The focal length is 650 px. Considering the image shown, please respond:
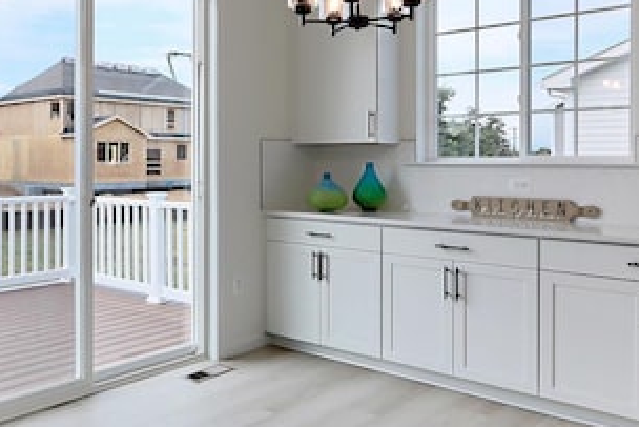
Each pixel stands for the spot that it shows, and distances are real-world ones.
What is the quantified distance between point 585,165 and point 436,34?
4.17ft

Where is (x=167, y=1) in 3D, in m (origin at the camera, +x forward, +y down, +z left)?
(3.85, -1.31, 0.95)

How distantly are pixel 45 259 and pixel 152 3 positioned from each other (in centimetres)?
164

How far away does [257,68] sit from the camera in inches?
173

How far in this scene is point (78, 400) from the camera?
3370 millimetres

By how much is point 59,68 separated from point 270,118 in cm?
165

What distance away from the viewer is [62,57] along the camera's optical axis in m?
3.22

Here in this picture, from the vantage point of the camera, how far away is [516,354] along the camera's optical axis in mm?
3574

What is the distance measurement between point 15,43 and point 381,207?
2537mm

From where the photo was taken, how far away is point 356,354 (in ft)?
13.6

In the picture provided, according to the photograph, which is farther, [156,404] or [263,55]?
[263,55]

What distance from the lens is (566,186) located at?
3.97 m

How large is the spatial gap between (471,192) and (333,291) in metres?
1.08

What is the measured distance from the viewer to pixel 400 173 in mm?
4519

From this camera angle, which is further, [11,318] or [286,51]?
[286,51]

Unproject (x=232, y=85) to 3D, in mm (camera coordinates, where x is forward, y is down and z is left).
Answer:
(4176, -844, 584)

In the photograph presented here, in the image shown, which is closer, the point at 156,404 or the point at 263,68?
the point at 156,404

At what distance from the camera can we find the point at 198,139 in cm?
408

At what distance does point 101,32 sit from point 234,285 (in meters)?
1.82

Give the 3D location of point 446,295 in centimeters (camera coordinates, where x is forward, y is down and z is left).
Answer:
(376, 44, -68)

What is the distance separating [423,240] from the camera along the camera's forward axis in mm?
3837
